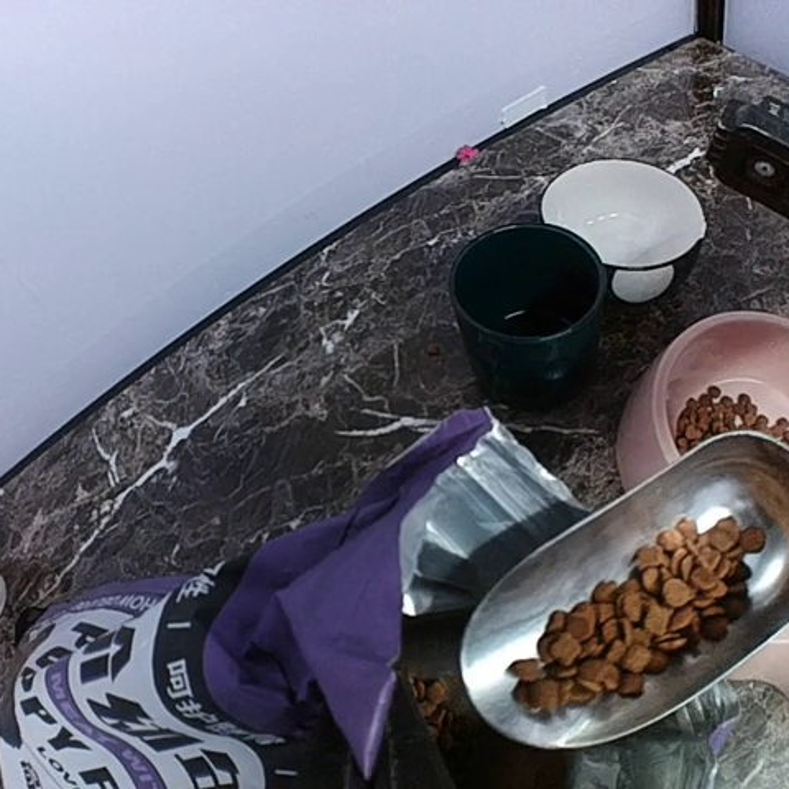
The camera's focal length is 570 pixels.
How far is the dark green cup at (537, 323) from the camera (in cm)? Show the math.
Physical span: about 10.9 cm
Edges: (515, 225), (555, 402)
Apparent span = sqrt((555 - 515)^2 + (402 - 225)^2) = 181 px
Distance from the camera = focal length * physical span / apparent span = 570 * 10.9 / 181 = 34.3 cm
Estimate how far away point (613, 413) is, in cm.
32.9
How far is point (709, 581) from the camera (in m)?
0.129
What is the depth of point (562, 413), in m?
0.340
